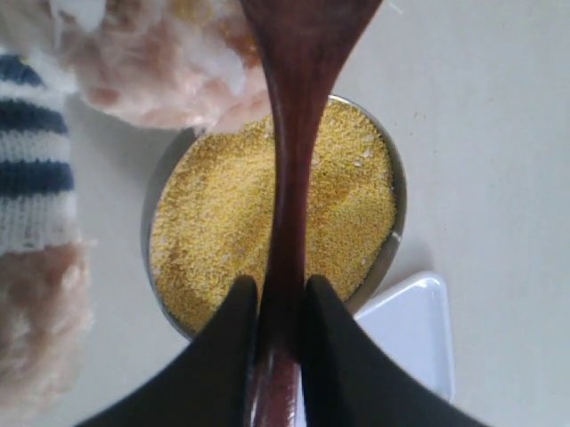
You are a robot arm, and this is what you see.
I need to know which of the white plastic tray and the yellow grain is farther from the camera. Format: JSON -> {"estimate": "white plastic tray"}
